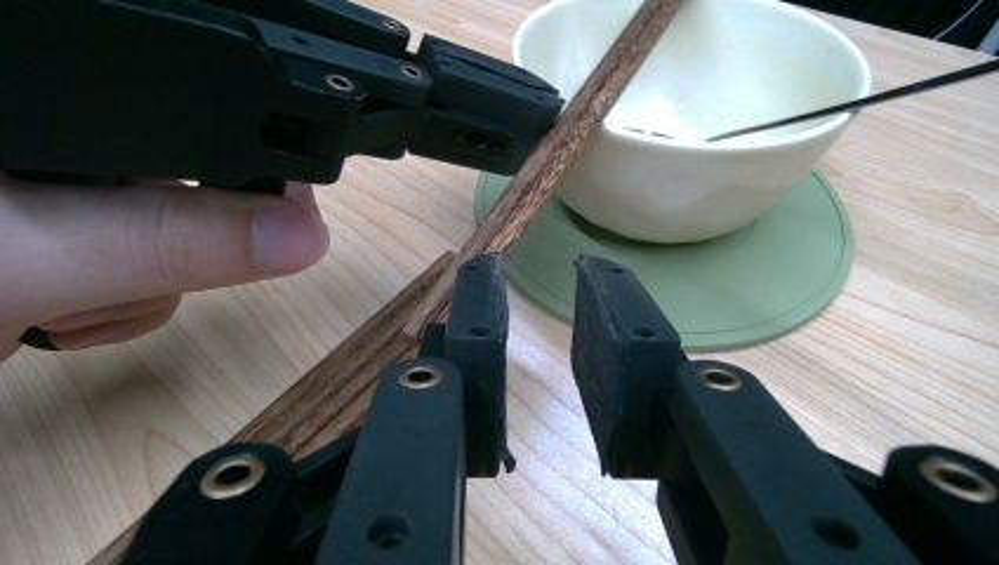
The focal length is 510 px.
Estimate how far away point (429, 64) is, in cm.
12.0
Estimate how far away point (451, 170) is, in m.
0.25
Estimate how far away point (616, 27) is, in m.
0.23
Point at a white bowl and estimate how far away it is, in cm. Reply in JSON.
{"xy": [750, 64], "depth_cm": 21.6}
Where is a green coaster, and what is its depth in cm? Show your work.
Position in the image: (741, 286)
Opposite edges: (515, 286), (850, 252)
Apparent size = sqrt((850 - 515)^2 + (286 - 252)^2) = 337 px
True size: about 13.5 cm
Depth = focal length * true size / apparent size = 510 * 13.5 / 337 = 20.4 cm
